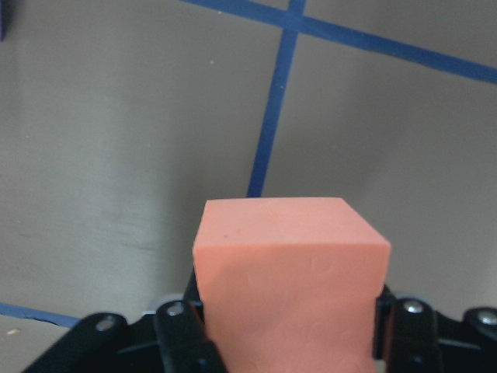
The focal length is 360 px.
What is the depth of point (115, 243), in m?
0.254
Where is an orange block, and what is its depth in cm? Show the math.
Position in the image: (290, 270)
Opposite edges: (198, 285), (383, 285)
Span in pixels = 383 − 198 = 185 px
True span ≈ 6.1 cm
Distance = focal length × true span ÷ span in pixels = 360 × 6.1 ÷ 185 = 11.9 cm
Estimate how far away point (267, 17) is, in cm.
21.8
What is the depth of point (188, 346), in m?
0.086
